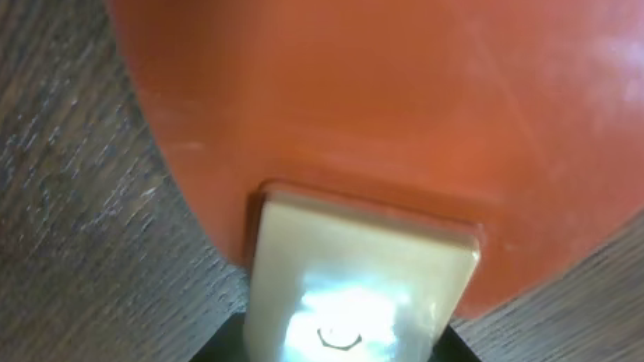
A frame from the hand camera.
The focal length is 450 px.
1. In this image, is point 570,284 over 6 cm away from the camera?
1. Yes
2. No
1
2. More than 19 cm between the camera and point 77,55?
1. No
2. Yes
1
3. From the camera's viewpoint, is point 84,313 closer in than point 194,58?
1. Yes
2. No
2
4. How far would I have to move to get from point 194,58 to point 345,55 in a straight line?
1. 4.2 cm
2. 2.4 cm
2
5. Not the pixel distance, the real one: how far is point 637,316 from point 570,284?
1.7 cm.
